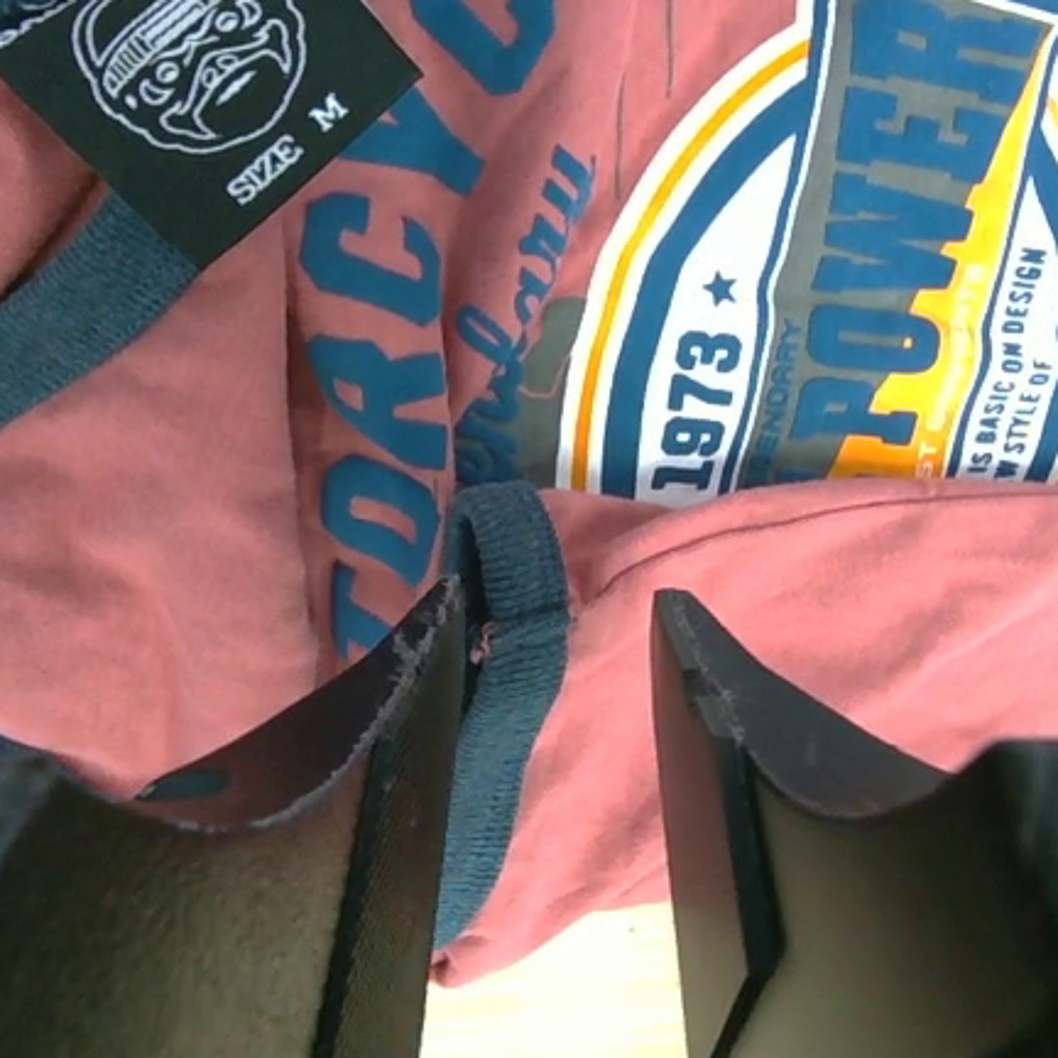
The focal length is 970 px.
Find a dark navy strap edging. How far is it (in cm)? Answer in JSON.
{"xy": [503, 547], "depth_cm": 15.5}
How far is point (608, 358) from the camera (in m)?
0.184
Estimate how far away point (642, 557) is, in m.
0.177
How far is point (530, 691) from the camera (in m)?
0.154
